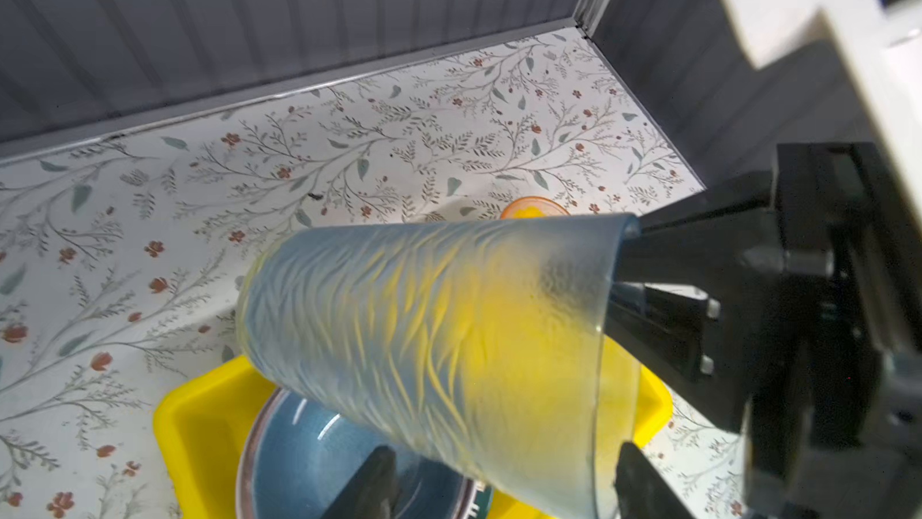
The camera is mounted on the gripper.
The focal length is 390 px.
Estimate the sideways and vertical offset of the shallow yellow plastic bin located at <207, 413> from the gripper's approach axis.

Left: 23.2 cm, down: 16.4 cm.

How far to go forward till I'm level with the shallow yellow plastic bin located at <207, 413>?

~16.2 cm.

